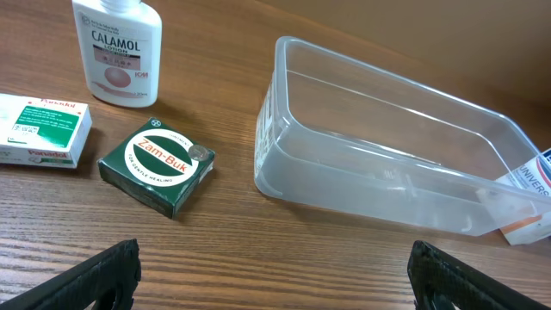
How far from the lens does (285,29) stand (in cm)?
50.7

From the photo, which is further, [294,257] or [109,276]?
[294,257]

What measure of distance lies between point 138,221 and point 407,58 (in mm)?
653

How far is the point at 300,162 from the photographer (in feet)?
0.711

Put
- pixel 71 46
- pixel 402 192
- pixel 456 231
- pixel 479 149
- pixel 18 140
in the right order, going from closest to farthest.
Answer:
pixel 18 140
pixel 402 192
pixel 71 46
pixel 456 231
pixel 479 149

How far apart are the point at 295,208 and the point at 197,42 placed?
0.269 meters

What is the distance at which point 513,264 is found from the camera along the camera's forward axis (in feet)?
1.093

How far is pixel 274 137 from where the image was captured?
0.652 ft

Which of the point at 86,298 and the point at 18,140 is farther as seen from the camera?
the point at 18,140

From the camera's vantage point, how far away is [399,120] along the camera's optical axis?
348 mm

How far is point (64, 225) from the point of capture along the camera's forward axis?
0.192m

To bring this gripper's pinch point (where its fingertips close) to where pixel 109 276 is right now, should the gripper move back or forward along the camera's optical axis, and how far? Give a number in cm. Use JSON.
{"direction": "back", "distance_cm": 1.7}

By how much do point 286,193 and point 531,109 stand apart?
2.805ft

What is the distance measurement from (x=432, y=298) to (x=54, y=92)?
0.320 metres

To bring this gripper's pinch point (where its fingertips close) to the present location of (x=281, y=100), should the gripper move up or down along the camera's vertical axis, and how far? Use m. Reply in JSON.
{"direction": "up", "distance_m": 0.073}

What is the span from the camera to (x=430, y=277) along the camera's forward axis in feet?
0.269

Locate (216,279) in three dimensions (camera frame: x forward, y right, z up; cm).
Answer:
(20.6, -4.4, -9.1)

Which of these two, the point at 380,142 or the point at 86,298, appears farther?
the point at 380,142

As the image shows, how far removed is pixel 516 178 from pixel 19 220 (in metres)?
0.459

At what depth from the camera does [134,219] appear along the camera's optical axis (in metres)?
0.211

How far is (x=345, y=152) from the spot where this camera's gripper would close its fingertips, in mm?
127

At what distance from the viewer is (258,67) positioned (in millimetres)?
399

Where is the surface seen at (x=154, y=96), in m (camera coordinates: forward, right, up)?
(0.278, -0.121, 0.059)

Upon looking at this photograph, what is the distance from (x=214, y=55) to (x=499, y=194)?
1.176 feet

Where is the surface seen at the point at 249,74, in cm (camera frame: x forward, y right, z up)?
(38.1, -3.7, 11.0)

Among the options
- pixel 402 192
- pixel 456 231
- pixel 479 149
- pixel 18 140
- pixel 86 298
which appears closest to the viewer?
pixel 86 298

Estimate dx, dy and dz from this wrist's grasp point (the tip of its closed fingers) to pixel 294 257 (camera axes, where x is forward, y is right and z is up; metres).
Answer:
(0.143, 0.016, -0.054)
